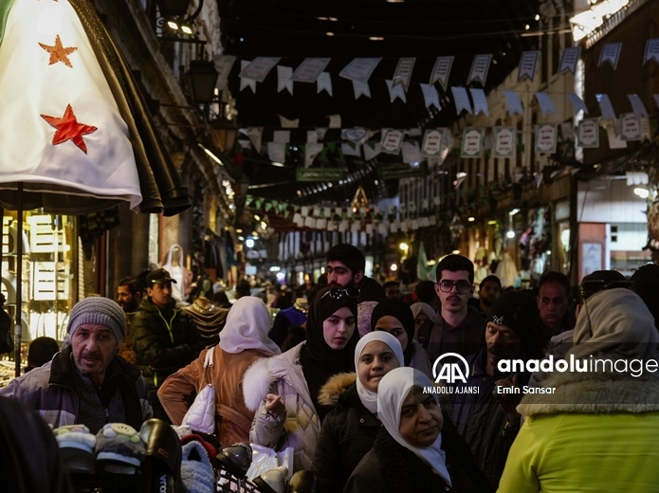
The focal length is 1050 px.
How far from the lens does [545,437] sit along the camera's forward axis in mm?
3481

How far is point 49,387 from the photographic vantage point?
4.33m

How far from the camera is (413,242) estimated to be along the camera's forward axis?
2455 inches

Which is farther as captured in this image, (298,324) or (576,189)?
(576,189)

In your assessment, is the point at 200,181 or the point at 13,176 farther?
the point at 200,181

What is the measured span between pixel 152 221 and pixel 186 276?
2298mm

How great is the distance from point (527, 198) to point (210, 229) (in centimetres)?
1095

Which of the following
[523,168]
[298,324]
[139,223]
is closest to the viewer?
[298,324]

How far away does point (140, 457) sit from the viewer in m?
3.06

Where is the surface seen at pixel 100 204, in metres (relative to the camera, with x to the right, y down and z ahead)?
(-1.19, -0.22, 5.46)

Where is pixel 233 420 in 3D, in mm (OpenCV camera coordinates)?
(-525, 955, 5745)

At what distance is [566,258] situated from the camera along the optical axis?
3157 cm

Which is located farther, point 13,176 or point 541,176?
point 541,176

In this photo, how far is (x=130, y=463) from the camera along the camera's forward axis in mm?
3012

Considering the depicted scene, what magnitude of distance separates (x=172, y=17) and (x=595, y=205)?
21.8 m

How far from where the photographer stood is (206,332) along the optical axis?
398 inches

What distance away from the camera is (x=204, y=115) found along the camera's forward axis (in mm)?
21484

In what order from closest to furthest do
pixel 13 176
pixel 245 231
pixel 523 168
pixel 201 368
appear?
1. pixel 13 176
2. pixel 201 368
3. pixel 523 168
4. pixel 245 231

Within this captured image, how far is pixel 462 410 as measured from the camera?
17.6 ft

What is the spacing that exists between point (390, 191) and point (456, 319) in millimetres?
66260

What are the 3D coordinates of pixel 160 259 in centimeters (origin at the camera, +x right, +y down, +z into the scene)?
(-356, 27, 2215)

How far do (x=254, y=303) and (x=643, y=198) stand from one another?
2177 centimetres

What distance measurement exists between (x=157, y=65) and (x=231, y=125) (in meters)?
3.28
